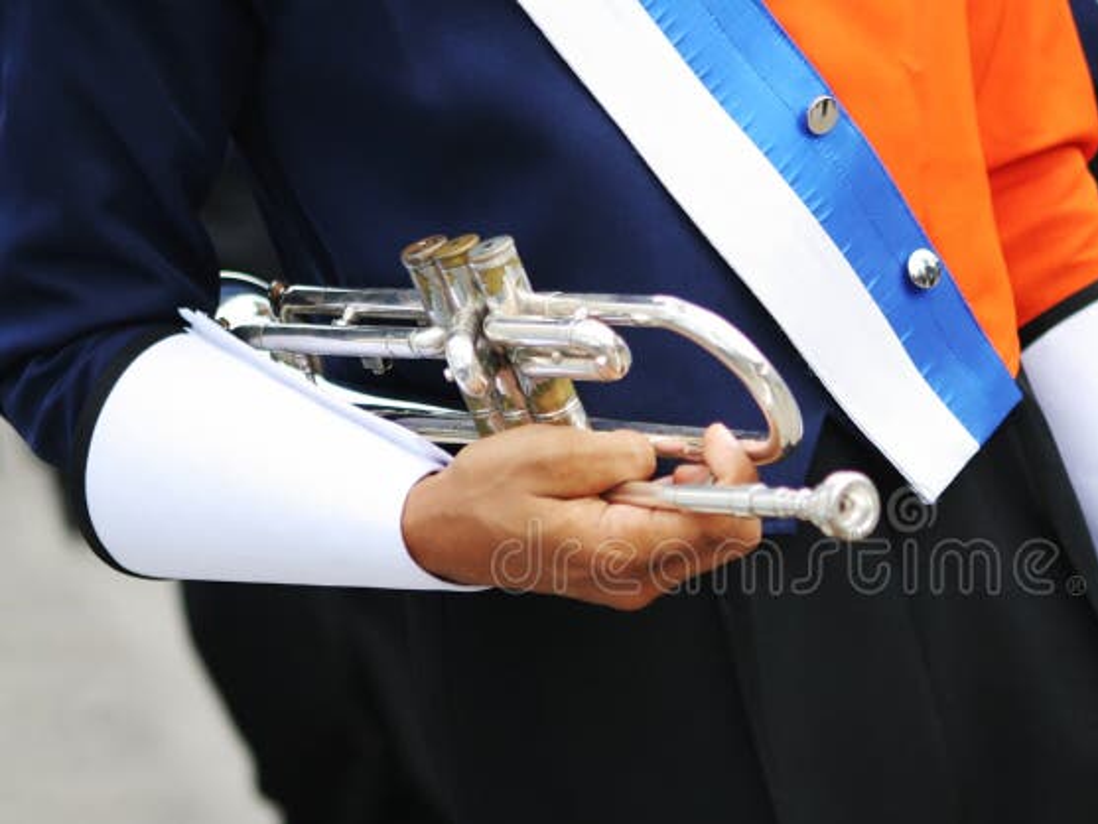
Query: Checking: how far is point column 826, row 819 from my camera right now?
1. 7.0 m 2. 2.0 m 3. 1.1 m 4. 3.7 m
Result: 2
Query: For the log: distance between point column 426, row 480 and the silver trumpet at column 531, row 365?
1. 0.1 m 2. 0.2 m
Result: 1
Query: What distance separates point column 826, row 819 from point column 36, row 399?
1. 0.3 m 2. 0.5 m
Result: 2
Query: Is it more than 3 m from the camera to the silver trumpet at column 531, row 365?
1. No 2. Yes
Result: 1
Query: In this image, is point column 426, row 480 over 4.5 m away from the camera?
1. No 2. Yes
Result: 1
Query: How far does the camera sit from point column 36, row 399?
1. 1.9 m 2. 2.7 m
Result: 1
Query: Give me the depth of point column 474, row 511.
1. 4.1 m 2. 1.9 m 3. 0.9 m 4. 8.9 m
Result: 2
